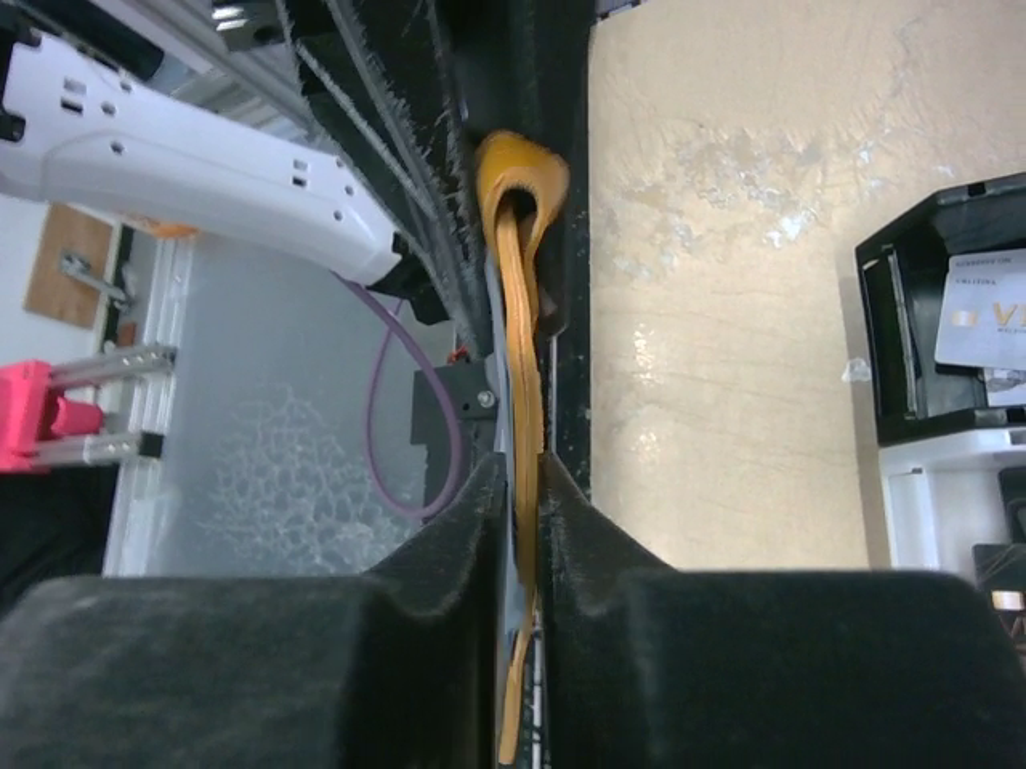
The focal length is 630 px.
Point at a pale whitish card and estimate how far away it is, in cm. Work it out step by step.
Location: (981, 332)
Edges: (980, 255), (980, 366)
Span in pixels = 366 - 255 = 111 px
Actual span: about 6.4 cm
Distance from the camera = focal length * actual span / span in pixels = 630 * 6.4 / 111 = 36.3 cm
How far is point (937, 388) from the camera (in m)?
0.350
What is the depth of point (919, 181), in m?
0.388
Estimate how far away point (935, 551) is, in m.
0.309
